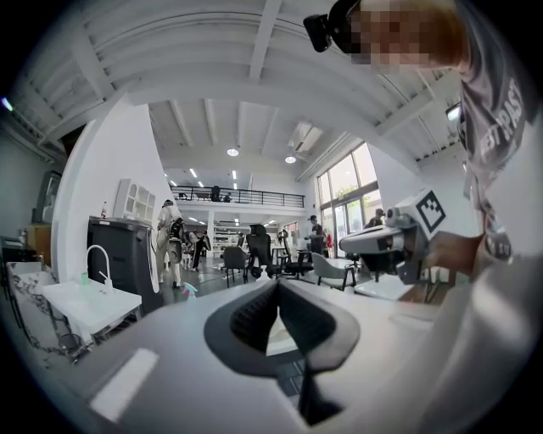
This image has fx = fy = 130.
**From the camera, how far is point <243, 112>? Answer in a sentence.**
Point <243, 112> is at a depth of 387.4 cm.

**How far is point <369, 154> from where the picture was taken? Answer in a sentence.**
The distance between the lens and point <369, 154> is 362.0 cm.

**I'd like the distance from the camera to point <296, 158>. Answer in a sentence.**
From the lens, point <296, 158> is about 638.9 cm away.

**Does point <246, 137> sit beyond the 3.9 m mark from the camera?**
yes

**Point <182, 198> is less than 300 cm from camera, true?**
no

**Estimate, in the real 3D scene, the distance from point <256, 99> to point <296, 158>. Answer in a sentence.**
The distance separating point <256, 99> and point <296, 158> is roughly 573.3 cm.

